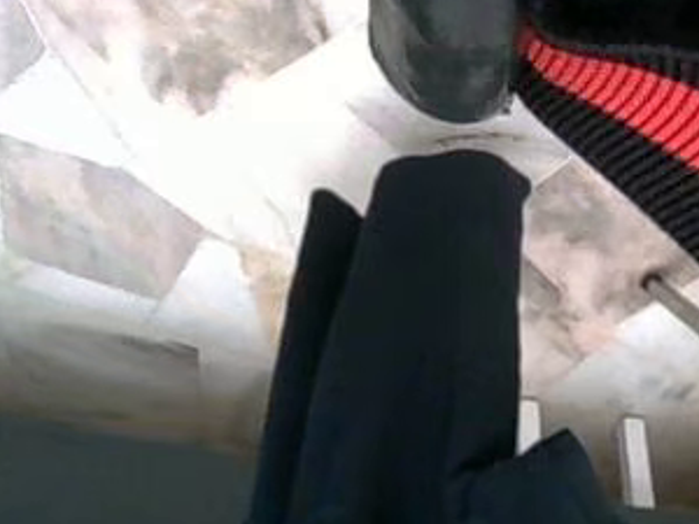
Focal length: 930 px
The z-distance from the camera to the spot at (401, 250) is 34 inches.
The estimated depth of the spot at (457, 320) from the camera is 32 inches.
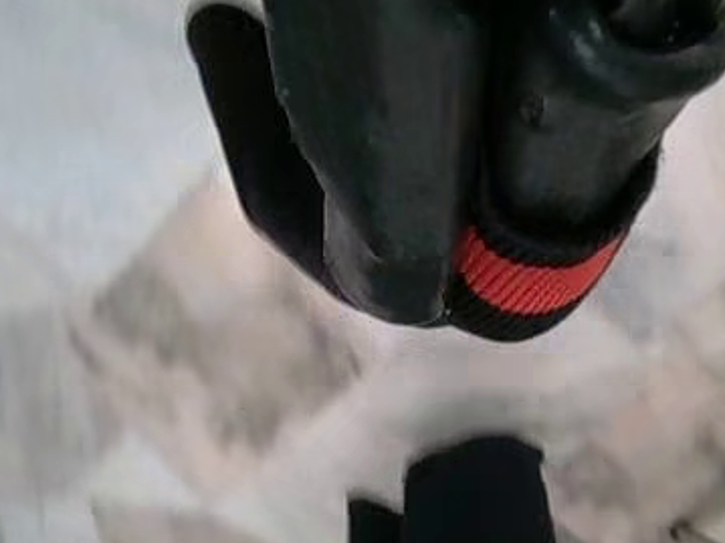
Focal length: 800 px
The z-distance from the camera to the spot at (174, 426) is 43 inches.
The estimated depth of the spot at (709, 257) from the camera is 37 inches.
